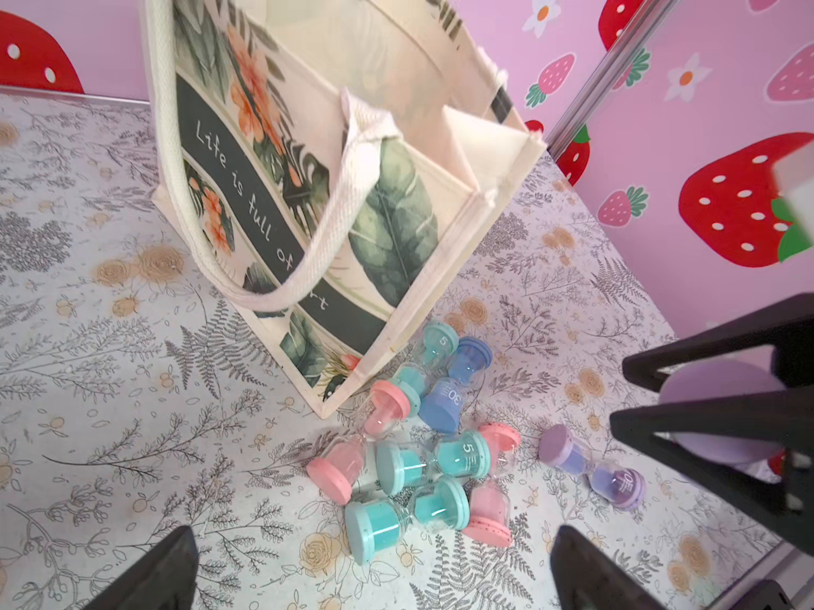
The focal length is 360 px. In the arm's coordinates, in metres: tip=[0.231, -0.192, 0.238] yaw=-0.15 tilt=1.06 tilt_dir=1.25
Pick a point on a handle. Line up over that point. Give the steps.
Handle: at (339, 224)
Going straight down, the gripper lands at: (289, 567)
Offset right in the image ≈ -0.014 m, after correcting for the viewing angle (in raw pixels, the point is right of the landing spot)
Offset up in the image ≈ 0.131 m
Image right, in the arm's axes = (cos(yaw), sin(yaw)) = (cos(-0.15), sin(-0.15)) = (0.989, -0.149)
Image up, in the arm's axes = (-sin(yaw), cos(yaw)) = (0.149, 0.989)
Move = offset right × image right + offset up × image up = -0.014 × (0.989, -0.149) + 0.131 × (0.149, 0.989) = (0.006, 0.132) m
New position = tip + move = (0.231, -0.192) + (0.006, 0.132) = (0.237, -0.060) m
Length of the move = √(0.006² + 0.132²) = 0.132 m
Lined up before the move (within 0.02 m)? 0.132 ≥ 0.02, so no
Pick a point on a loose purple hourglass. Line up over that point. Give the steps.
Loose purple hourglass: at (601, 470)
Going straight down, the gripper lands at: (289, 567)
Offset right in the image ≈ 0.314 m
Offset up in the image ≈ 0.084 m
Image right, in the arm's axes = (cos(yaw), sin(yaw)) = (cos(-0.15), sin(-0.15)) = (0.989, -0.149)
Image up, in the arm's axes = (-sin(yaw), cos(yaw)) = (0.149, 0.989)
Move = offset right × image right + offset up × image up = 0.314 × (0.989, -0.149) + 0.084 × (0.149, 0.989) = (0.323, 0.036) m
New position = tip + move = (0.231, -0.192) + (0.323, 0.036) = (0.554, -0.156) m
Length of the move = √(0.323² + 0.036²) = 0.325 m
Lined up before the move (within 0.02 m)? 0.325 ≥ 0.02, so no
